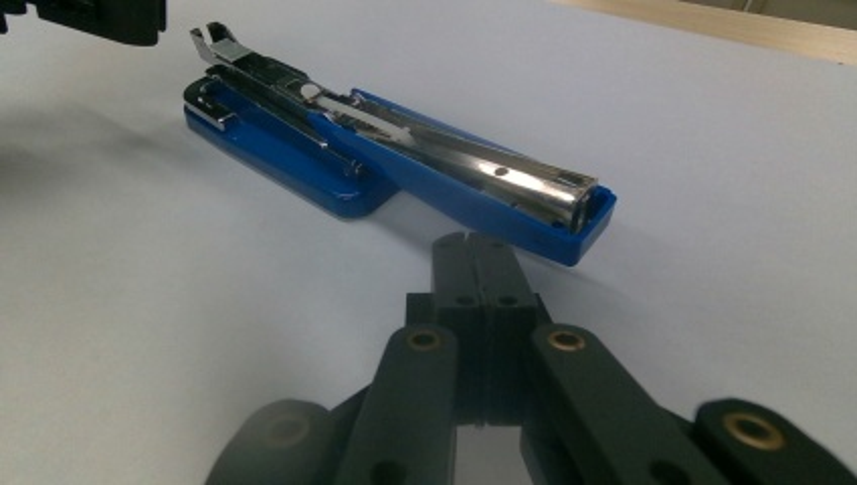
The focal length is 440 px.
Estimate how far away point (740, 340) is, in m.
0.129
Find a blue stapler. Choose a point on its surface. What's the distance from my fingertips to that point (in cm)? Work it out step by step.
Where the fingertips would meet: at (462, 267), depth ≈ 11.2 cm
Blue stapler: at (346, 146), depth ≈ 16.5 cm
Forward = object depth - fingertip depth = 16.5 - 11.2 = 5.3 cm
Right of the fingertips ≈ -3.9 cm
Down from the fingertips ≈ -4.2 cm
Total distance = √(forward² + right² + down²) = √(5.3² + (-3.9)² + (-4.2)²) = 7.8 cm
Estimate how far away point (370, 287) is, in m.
0.151
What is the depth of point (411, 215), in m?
0.173
